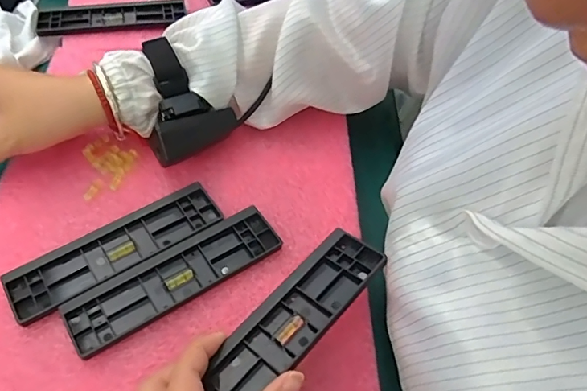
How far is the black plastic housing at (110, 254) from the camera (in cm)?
33.9
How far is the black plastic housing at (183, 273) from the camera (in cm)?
32.8
